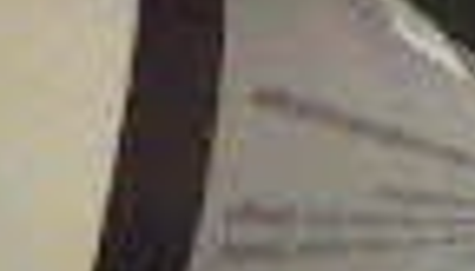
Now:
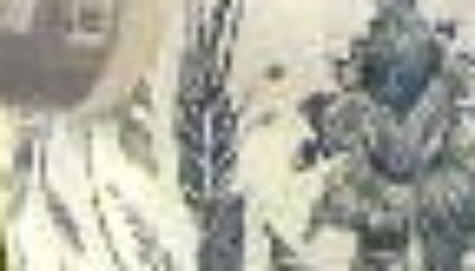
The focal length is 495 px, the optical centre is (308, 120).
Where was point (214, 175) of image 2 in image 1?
out of view
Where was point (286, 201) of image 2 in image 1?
out of view
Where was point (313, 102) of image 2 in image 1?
out of view
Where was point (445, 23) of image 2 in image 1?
out of view
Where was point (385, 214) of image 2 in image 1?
out of view
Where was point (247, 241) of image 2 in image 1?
out of view
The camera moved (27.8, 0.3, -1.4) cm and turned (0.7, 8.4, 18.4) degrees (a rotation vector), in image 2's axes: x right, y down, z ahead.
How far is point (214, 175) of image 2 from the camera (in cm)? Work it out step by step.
Match in image 1: out of view, so can't triangulate
Depth ≈ 16.6 cm
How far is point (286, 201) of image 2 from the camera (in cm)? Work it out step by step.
Match in image 1: out of view, so can't triangulate
Depth ≈ 14.8 cm
